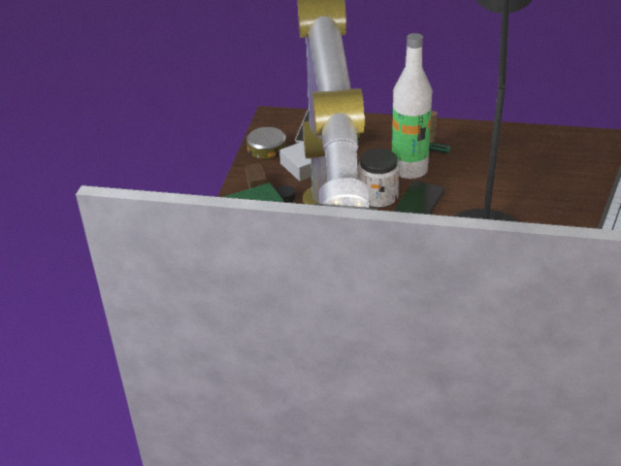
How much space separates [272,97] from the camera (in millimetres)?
4013

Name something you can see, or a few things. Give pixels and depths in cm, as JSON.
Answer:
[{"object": "cap", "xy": [286, 193], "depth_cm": 178.7}, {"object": "phone", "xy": [420, 198], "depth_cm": 177.5}]

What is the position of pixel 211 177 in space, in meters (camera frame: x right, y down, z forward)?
(-0.396, -0.222, 3.538)

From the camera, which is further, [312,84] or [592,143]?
[592,143]

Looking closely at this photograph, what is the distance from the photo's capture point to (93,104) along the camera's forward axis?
402.4 cm

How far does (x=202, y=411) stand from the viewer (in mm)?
1419

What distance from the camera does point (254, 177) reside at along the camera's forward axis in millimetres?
1798

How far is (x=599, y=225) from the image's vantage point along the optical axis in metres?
1.678

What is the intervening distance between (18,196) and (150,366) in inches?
91.18

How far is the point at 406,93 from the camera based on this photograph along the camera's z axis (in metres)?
1.729

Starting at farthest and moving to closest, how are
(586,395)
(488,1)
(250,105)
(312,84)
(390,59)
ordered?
1. (390,59)
2. (250,105)
3. (488,1)
4. (312,84)
5. (586,395)

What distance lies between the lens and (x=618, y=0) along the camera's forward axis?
467.7 centimetres

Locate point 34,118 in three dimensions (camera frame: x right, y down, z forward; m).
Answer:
(-1.224, -0.506, 3.942)

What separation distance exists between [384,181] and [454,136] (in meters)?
0.316

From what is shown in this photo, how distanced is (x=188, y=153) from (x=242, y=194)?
6.459ft

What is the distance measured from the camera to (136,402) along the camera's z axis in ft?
4.715

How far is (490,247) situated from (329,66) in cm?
45.4

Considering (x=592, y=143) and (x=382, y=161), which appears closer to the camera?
(x=382, y=161)
